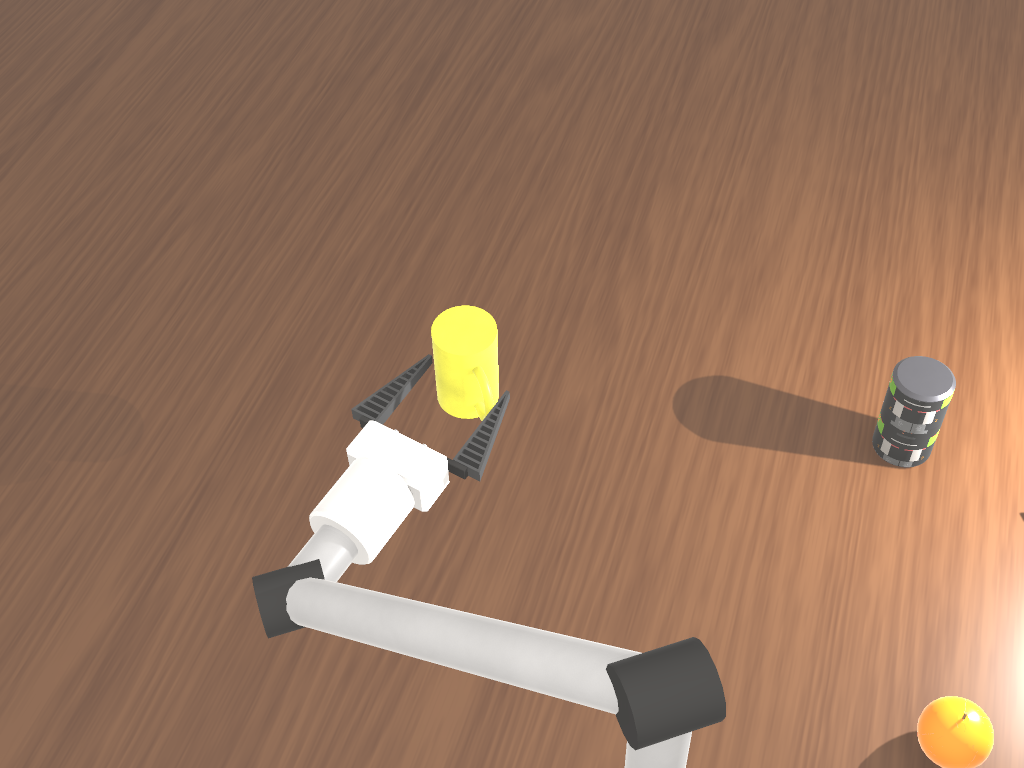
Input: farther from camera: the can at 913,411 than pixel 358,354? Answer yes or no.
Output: no
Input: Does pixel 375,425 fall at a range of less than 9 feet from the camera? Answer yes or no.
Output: yes
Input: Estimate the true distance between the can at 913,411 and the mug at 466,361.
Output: 1.6 feet
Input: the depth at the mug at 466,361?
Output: 4.0 feet
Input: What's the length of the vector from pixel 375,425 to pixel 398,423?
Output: 0.8 feet
